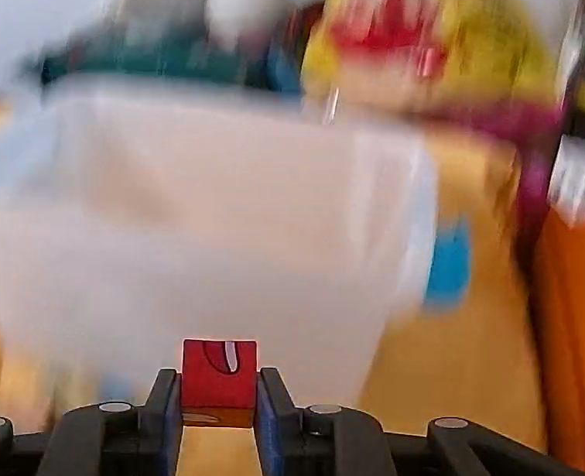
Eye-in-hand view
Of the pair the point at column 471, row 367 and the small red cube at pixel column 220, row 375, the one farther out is the point at column 471, row 367.
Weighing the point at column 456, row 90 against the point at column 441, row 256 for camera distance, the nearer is the point at column 441, row 256.
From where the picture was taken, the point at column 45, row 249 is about 279 mm away.
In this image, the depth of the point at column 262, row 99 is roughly 635 mm.
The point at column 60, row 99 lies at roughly 387 mm from the camera.
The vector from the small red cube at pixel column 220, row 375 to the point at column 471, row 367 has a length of 293 mm.
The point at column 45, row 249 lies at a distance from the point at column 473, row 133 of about 410 mm.
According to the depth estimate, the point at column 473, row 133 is 533 mm from the camera.
